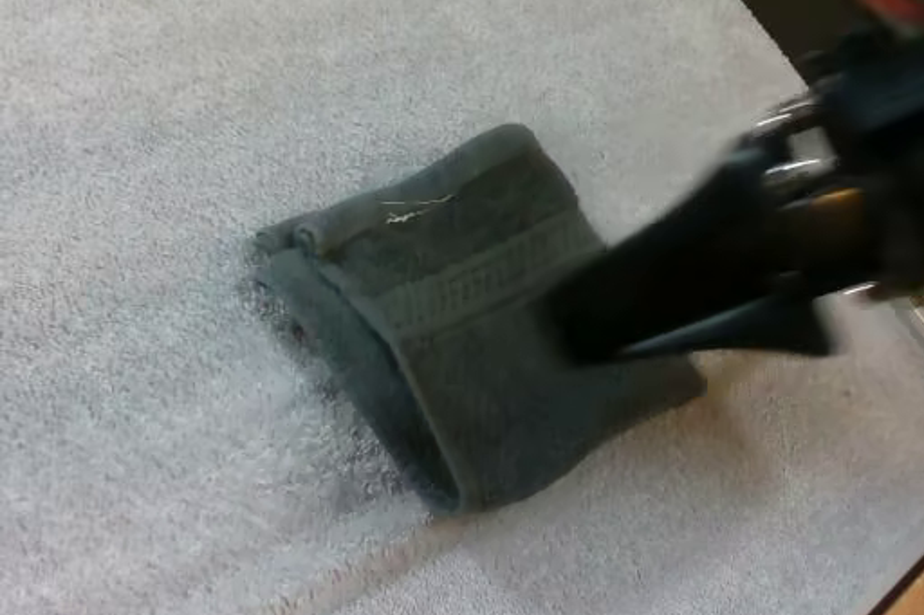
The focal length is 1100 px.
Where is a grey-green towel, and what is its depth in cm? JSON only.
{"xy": [444, 330], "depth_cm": 40.7}
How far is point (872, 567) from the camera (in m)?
0.481
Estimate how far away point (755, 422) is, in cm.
48.4
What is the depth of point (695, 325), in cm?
29.2
